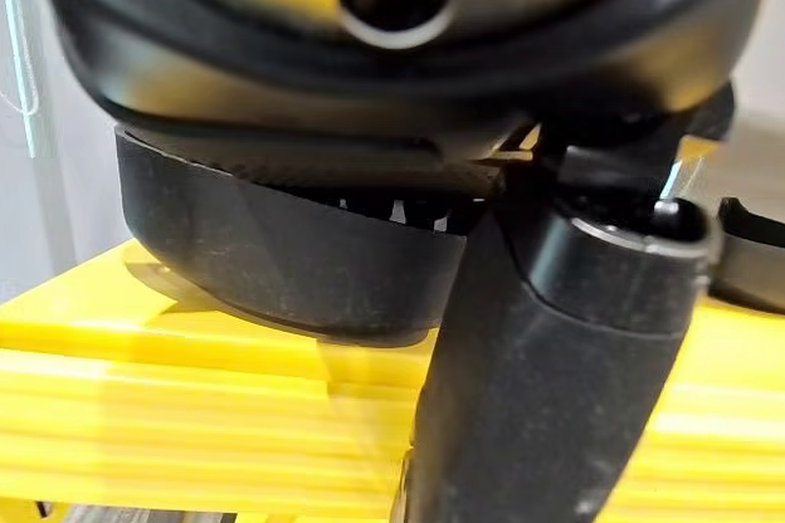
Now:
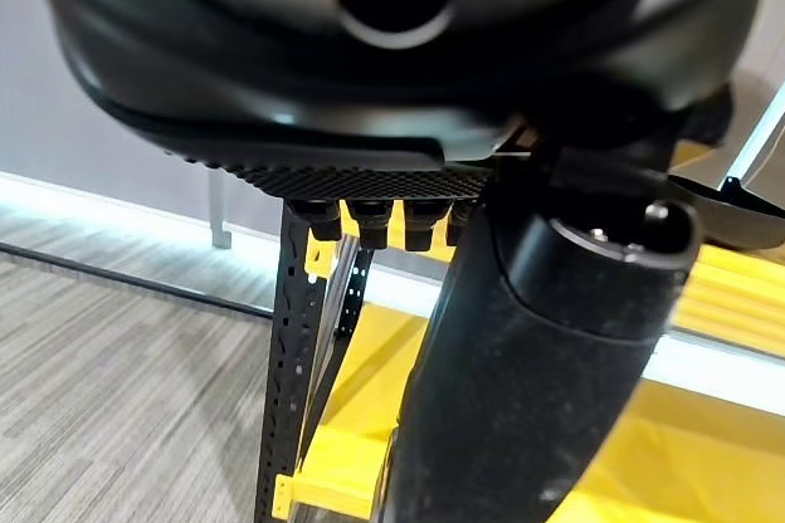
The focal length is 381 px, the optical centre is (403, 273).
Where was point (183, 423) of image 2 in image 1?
out of view
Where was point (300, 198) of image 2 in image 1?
on the gripper
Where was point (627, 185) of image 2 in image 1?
on the gripper
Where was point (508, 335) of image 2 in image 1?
on the gripper
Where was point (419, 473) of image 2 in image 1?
on the gripper
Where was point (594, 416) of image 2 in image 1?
on the gripper
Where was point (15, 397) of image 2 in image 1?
out of view
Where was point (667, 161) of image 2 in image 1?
on the gripper
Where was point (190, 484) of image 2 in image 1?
out of view
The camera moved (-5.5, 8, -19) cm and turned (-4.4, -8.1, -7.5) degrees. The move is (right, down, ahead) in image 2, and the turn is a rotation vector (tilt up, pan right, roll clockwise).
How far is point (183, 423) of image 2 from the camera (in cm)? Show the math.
Same point in image 1: out of view, so can't triangulate
Estimated depth ≈ 73.9 cm
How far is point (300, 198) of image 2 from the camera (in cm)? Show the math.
Same point in image 1: it moves with the camera, so can't triangulate
Estimated depth ≈ 8.5 cm
